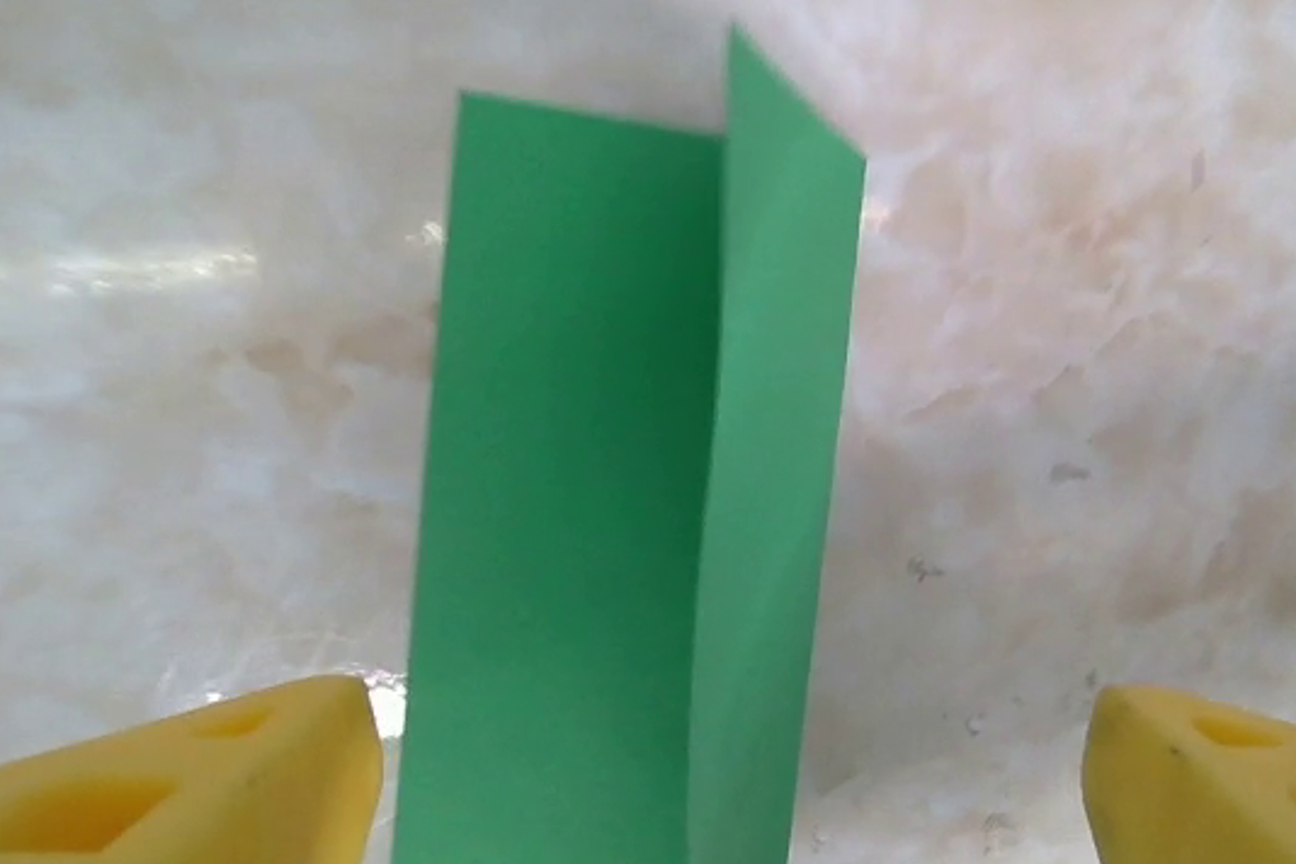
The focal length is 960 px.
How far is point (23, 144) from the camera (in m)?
0.17
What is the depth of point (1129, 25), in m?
0.26
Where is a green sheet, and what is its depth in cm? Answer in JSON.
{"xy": [649, 280], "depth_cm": 22.0}
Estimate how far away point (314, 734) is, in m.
0.09
